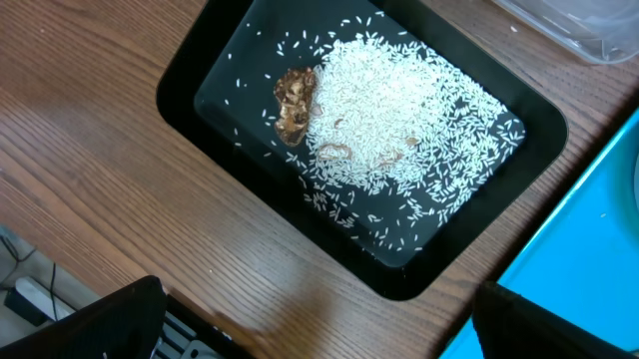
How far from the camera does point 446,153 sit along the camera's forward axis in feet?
0.873

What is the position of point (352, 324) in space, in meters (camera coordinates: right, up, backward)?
(0.031, -0.140, -0.314)

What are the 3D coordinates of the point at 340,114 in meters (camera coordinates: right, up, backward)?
(0.017, 0.056, -0.274)

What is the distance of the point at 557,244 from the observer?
0.866 feet

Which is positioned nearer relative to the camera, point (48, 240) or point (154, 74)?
point (154, 74)

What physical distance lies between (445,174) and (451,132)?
0.035 meters

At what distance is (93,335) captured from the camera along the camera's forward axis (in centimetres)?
6.6

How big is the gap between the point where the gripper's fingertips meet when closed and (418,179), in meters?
0.200

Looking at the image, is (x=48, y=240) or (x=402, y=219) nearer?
(x=402, y=219)

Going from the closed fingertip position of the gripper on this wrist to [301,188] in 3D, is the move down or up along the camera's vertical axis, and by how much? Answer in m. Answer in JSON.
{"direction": "up", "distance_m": 0.026}

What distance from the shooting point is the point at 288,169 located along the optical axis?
0.962 ft

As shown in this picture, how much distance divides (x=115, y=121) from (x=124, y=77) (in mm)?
44

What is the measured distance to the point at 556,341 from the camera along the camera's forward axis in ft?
0.209

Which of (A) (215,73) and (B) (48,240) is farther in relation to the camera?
(B) (48,240)

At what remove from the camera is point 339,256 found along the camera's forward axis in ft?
0.888

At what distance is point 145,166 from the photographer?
0.323 metres

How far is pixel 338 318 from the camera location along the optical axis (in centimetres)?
31.6

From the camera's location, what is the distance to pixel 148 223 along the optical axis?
0.335 m

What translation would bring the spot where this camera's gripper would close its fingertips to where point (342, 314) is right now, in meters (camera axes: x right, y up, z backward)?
(0.022, -0.097, -0.219)

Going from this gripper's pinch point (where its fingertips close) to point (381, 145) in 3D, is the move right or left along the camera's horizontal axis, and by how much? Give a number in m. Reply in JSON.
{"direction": "right", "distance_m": 0.052}

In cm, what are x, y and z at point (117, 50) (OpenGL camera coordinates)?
(-19.4, 12.5, -30.6)

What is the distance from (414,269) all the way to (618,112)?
0.196m

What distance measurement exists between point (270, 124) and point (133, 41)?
0.155 metres

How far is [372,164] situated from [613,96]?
0.609 ft

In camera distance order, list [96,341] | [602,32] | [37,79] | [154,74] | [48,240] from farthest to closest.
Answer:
[48,240]
[37,79]
[154,74]
[602,32]
[96,341]

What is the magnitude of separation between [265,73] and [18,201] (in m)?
0.325

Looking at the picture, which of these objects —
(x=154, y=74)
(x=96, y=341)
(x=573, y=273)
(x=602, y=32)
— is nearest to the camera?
(x=96, y=341)
